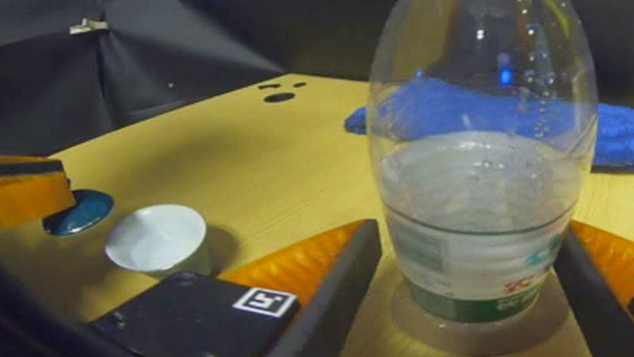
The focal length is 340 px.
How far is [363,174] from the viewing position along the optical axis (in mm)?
316

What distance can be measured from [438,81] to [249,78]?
65.3 cm

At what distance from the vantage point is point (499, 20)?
62 mm

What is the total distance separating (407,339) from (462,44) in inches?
6.31

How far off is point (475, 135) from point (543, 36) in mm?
33

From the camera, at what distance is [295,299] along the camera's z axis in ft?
0.307

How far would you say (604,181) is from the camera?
21.5 cm

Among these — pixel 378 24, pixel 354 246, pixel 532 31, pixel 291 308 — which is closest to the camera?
pixel 532 31

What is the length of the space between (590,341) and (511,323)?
0.196ft

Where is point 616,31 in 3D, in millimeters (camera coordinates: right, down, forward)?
(339, -192, 244)

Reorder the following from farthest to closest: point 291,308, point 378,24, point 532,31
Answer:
point 378,24, point 291,308, point 532,31

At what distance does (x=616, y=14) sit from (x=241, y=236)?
1.558 ft

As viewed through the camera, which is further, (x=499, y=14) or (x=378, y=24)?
(x=378, y=24)

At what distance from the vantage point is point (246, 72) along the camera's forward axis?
2.173ft

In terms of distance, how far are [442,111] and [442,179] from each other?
20mm

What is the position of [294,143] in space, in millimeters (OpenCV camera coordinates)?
(-28, -46, 406)

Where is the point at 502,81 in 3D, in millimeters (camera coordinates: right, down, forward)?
(41, -25, 66)

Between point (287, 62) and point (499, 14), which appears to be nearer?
point (499, 14)

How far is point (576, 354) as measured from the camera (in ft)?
0.354

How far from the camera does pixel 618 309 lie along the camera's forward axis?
0.188 feet

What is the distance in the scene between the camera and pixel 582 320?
78mm

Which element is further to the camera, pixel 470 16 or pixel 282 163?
pixel 282 163

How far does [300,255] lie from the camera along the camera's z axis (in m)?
0.129
